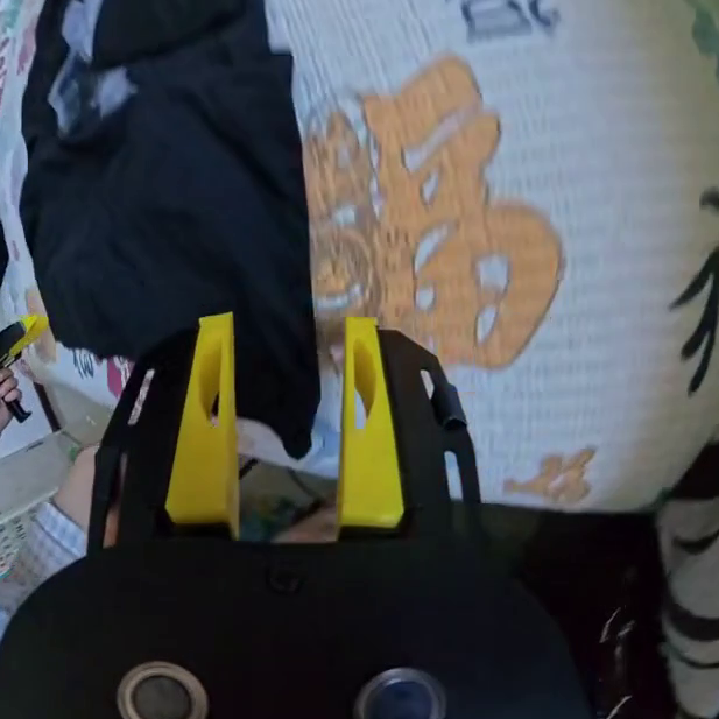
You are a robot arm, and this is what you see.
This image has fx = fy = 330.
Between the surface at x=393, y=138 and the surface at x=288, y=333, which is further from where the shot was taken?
surface at x=288, y=333
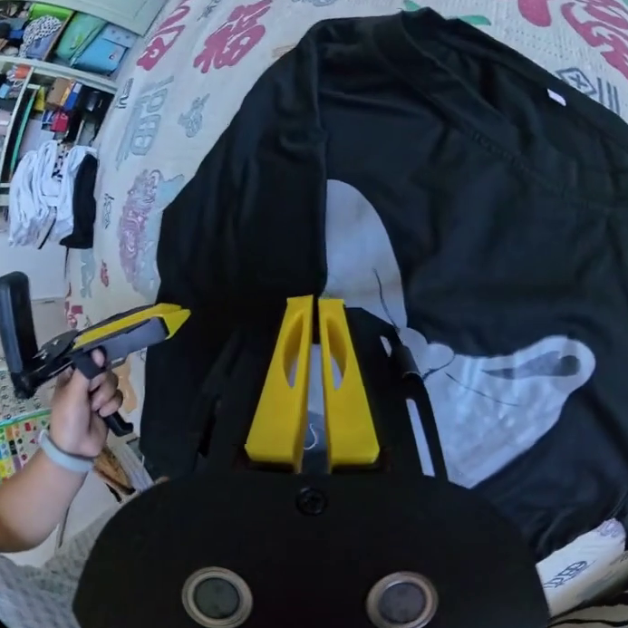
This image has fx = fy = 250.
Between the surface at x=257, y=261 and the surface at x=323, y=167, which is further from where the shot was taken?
surface at x=257, y=261
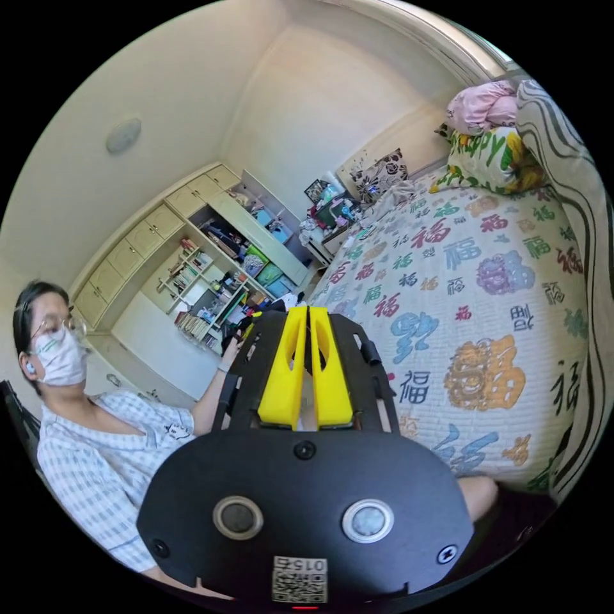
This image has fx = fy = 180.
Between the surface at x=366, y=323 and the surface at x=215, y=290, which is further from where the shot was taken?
surface at x=215, y=290
